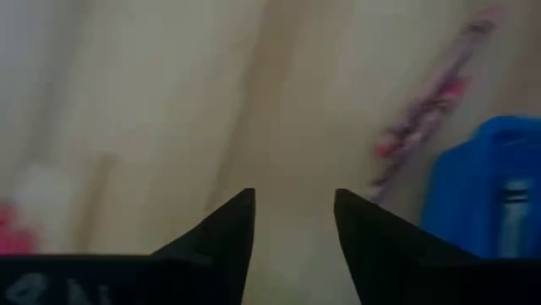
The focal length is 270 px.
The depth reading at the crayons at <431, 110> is 135mm.
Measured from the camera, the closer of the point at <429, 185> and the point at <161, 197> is the point at <429, 185>.
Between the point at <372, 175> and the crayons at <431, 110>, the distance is 44mm.
